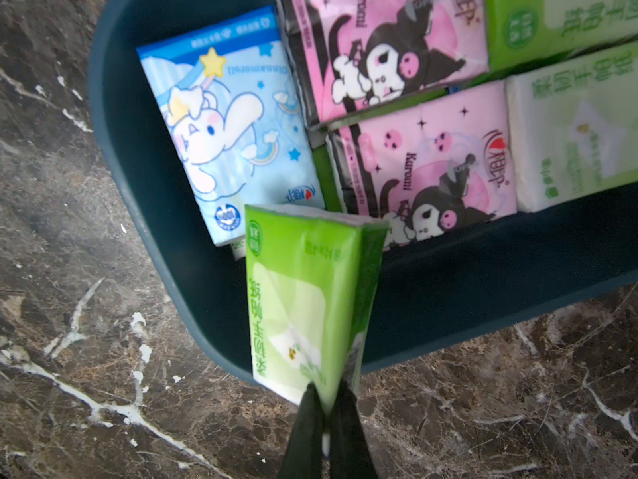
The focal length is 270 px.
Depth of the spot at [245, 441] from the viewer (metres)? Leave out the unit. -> 0.213
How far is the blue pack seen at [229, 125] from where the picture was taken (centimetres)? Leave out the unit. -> 10.7
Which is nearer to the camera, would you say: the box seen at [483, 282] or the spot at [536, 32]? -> spot at [536, 32]
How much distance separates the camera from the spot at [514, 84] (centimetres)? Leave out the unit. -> 10.5
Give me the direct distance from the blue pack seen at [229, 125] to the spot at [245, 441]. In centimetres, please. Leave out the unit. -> 22.1
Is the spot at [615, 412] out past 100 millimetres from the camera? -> yes
